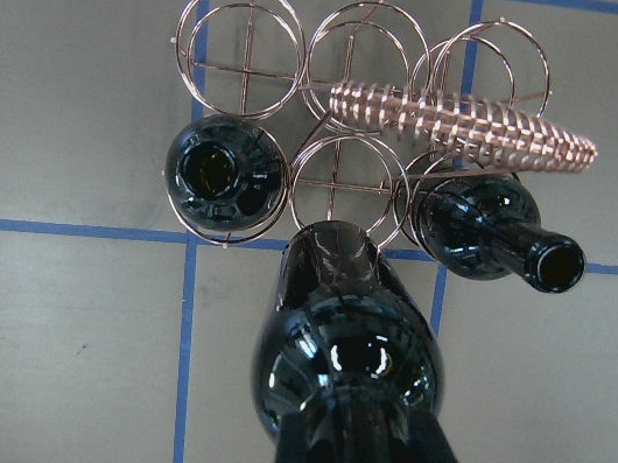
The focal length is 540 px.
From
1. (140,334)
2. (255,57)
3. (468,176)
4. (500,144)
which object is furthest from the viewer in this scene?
(140,334)

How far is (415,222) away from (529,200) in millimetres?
84

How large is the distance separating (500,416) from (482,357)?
0.070m

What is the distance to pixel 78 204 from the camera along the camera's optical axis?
0.483 m

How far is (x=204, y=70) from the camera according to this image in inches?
18.55

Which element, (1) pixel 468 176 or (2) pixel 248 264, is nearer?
(1) pixel 468 176

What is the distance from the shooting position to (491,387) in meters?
0.537

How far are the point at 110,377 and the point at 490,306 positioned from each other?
372mm

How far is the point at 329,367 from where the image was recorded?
169 mm

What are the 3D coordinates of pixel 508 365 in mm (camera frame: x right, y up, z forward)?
(201, -135, 534)

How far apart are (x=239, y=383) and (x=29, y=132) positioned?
0.963 feet

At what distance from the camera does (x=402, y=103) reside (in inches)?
6.86

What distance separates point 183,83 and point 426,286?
28.9cm

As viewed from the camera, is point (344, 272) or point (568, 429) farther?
point (568, 429)

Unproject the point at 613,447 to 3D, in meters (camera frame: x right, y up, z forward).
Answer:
(0.325, -0.230, 0.559)

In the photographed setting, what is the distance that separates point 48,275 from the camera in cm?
49.2

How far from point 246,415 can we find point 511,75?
40.6 cm

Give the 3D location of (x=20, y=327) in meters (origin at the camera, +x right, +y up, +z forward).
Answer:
(-0.265, -0.088, 0.498)

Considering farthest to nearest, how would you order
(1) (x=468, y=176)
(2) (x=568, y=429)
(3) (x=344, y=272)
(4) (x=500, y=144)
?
(2) (x=568, y=429) → (1) (x=468, y=176) → (3) (x=344, y=272) → (4) (x=500, y=144)

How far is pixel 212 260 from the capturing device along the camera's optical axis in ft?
1.636

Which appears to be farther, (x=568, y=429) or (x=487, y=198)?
(x=568, y=429)

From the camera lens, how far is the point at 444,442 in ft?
0.444

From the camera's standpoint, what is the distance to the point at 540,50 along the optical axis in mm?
467
